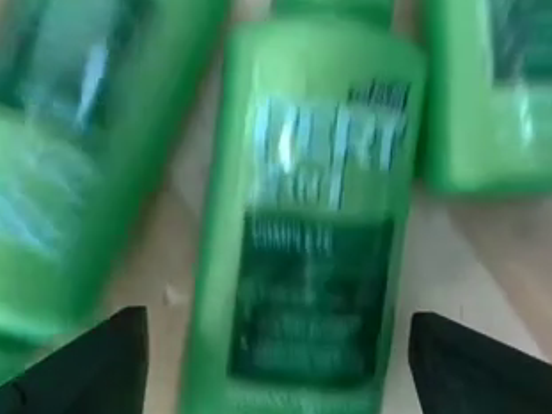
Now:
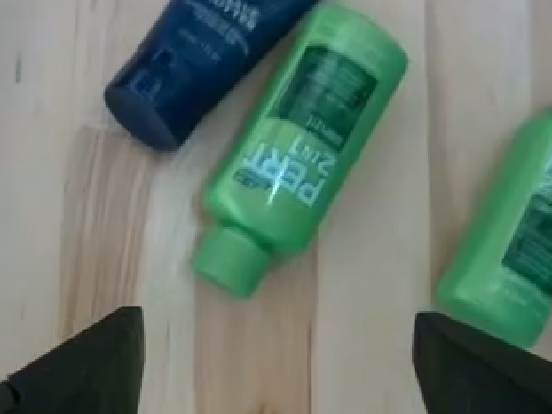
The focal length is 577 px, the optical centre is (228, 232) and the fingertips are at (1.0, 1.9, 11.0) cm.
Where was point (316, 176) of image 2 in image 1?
[61, 204]
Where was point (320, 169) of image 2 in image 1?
[65, 189]
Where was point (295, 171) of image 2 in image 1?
[16, 203]
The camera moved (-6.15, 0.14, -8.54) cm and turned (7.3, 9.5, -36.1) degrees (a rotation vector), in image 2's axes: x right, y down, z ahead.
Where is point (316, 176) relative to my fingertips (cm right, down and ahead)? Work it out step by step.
Same point in image 1: (61, 204)
Lens distortion: small
Corrected for the turn = (61, 204) rotated by (-7.3, -9.5, 36.1) degrees = (-11, 145)
Disparity in x = -11 - 316 = -327 px
Pixels from centre = -11 - 228 = -239 px
Depth = (focal length * move right - pixels from centre * move ahead) / disparity = (577 * (-6.15) - (-239) * (-8.54)) / (-327) = (-3548.55 - 2041.06) / (-327) = -5589.61 / (-327) = 17.1 cm
Right of the camera = (x - centre x) * depth / focal length = (316 - 228) * 17.1 / 577 = 2.6 cm
Down from the camera = (y - centre y) * depth / focal length = (176 - 232) * 17.1 / 577 = -1.7 cm
Offset = (right, down, depth) - fingertips = (2.6, -1.7, 17.1) - (1.0, 1.9, 11.0) = (1.6, -3.6, 6.1) cm
Between the fingers? no
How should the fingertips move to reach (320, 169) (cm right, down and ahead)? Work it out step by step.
Same point in image 1: (65, 189)
Lens distortion: small
Corrected for the turn = (65, 189) rotated by (-7.3, -9.5, 36.1) degrees = (3, 136)
Disparity in x = 3 - 320 = -317 px
Pixels from centre = 3 - 228 = -225 px
Depth = (focal length * move right - pixels from centre * move ahead) / disparity = (577 * (-6.15) - (-225) * (-8.54)) / (-317) = (-3548.55 - 1921.5) / (-317) = -5470.05 / (-317) = 17.3 cm
Right of the camera = (x - centre x) * depth / focal length = (320 - 228) * 17.3 / 577 = 2.8 cm
Down from the camera = (y - centre y) * depth / focal length = (169 - 232) * 17.3 / 577 = -1.9 cm
Offset = (right, down, depth) - fingertips = (2.8, -1.9, 17.3) - (1.0, 1.9, 11.0) = (1.8, -3.8, 6.3) cm
Between the fingers? no
